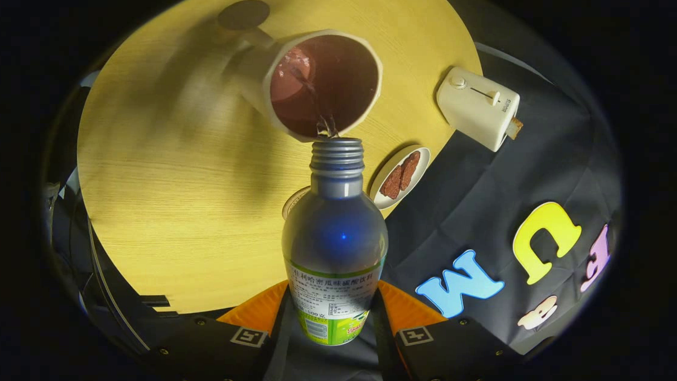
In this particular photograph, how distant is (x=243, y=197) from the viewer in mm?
256

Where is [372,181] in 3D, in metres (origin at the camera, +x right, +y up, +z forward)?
(0.075, 0.023, 0.430)

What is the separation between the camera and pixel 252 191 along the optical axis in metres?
0.260

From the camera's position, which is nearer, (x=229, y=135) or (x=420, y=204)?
(x=229, y=135)

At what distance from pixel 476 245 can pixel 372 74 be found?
2.385 feet

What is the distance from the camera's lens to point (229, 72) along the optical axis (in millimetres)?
143

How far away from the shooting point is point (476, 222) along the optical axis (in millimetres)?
581

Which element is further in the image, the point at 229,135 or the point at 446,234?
the point at 446,234

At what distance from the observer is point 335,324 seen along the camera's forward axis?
0.103 metres

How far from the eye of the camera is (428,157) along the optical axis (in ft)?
1.610

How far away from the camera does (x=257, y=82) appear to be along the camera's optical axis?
97mm

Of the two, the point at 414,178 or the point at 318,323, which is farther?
the point at 414,178

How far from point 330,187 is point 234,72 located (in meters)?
0.181

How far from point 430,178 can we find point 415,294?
21.72 inches

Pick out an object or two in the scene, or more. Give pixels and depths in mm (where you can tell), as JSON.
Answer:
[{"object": "table", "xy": [185, 178], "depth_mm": 183}, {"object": "cup", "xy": [320, 83]}, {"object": "toaster", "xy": [477, 109], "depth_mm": 277}]

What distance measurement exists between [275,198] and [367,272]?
0.232m

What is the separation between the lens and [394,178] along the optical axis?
1.510 ft

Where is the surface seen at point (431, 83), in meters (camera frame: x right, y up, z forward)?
(0.196, 0.262, 0.325)
